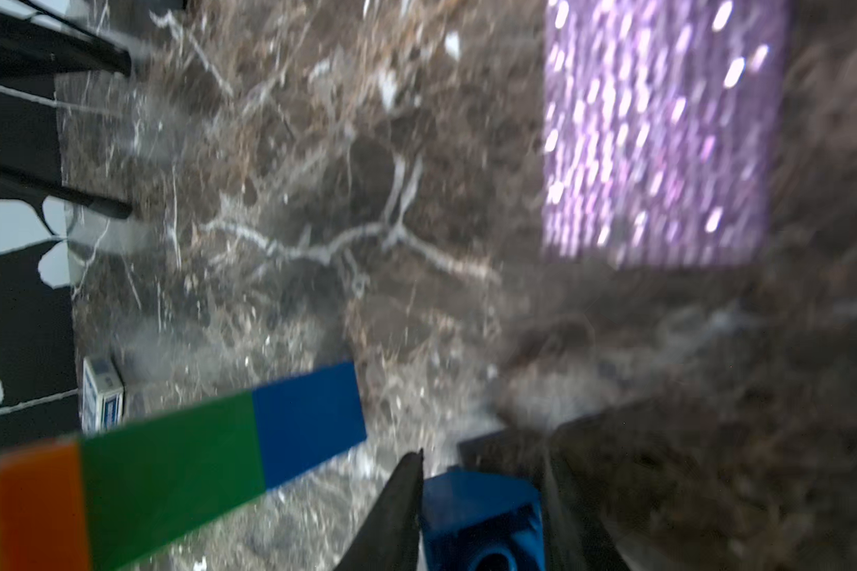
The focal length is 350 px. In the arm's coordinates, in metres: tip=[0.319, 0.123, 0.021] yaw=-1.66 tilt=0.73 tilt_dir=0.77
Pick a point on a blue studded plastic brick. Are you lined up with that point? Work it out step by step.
Blue studded plastic brick: pixel (478, 513)
Going straight down, the gripper lands at: (504, 448)
Gap right in the picture: about 0.004 m
Gap up in the picture: about -0.005 m
Picture right, in the arm's axes = (cos(yaw), sin(yaw)) = (cos(-1.66), sin(-1.66)) = (-0.089, -0.996)
Picture up, in the arm's axes = (-sin(yaw), cos(yaw)) = (0.996, -0.089)
Move = gap right * picture right + gap up * picture up = 0.004 * (-0.089, -0.996) + (-0.005) * (0.996, -0.089) = (-0.005, -0.004) m
Target = tip + move = (0.319, 0.123) + (-0.005, -0.004) = (0.314, 0.119) m
Length of the move = sqrt((-0.005)^2 + (-0.004)^2) = 0.006 m
Lined up (within 0.02 m)? 0.006 < 0.02, so yes
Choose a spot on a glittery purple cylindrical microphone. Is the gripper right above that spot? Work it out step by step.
Glittery purple cylindrical microphone: pixel (660, 111)
Going straight down, the gripper lands at: (504, 448)
Gap right in the picture: about 0.042 m
Gap up in the picture: about 0.084 m
Picture right, in the arm's axes = (cos(yaw), sin(yaw)) = (cos(-1.66), sin(-1.66)) = (-0.089, -0.996)
Picture up, in the arm's axes = (-sin(yaw), cos(yaw)) = (0.996, -0.089)
Move = gap right * picture right + gap up * picture up = 0.042 * (-0.089, -0.996) + 0.084 * (0.996, -0.089) = (0.080, -0.049) m
Target = tip + move = (0.319, 0.123) + (0.080, -0.049) = (0.399, 0.074) m
Length of the move = sqrt(0.080^2 + (-0.049)^2) = 0.094 m
Lined up (within 0.02 m)? 0.094 >= 0.02, so no
